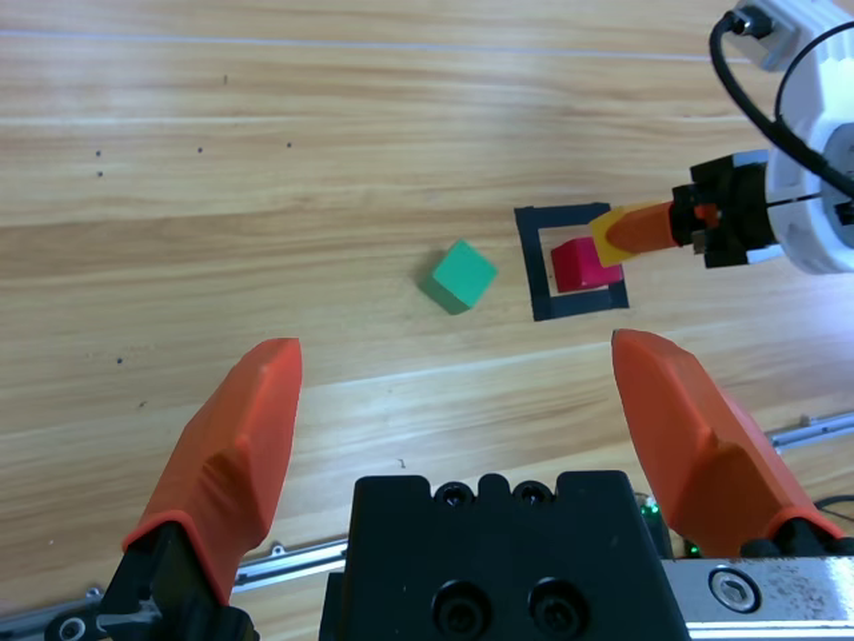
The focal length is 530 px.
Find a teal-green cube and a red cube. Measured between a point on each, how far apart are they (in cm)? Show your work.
Teal-green cube: pixel (463, 274), depth ≈ 40.2 cm
Red cube: pixel (579, 270), depth ≈ 43.6 cm
Offset in the image plane ≈ 9.9 cm
Depth offset = 43.6 - 40.2 = 3.4 cm
Total distance = √(offset in the image plane² + depth offset²) = √(9.9² + 3.4²) = 10.5 cm
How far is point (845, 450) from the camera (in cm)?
54.0
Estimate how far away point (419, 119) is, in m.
0.46
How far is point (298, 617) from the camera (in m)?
0.37
